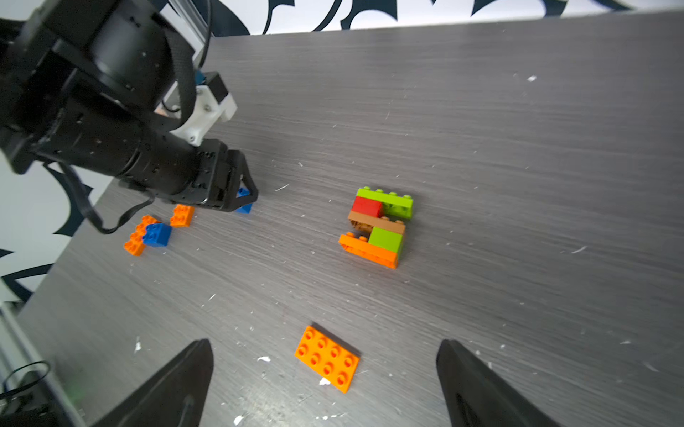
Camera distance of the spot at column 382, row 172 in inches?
Roughly 12.7 inches
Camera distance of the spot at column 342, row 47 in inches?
Roughly 18.3 inches
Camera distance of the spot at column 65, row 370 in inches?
Roughly 14.8 inches
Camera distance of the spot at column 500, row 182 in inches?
Roughly 10.5 inches
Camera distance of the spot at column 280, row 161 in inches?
Roughly 15.4 inches
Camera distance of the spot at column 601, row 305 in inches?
Roughly 8.0 inches
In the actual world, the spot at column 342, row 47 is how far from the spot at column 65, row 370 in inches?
Roughly 27.4 inches
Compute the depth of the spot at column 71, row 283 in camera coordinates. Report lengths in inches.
Roughly 17.9 inches
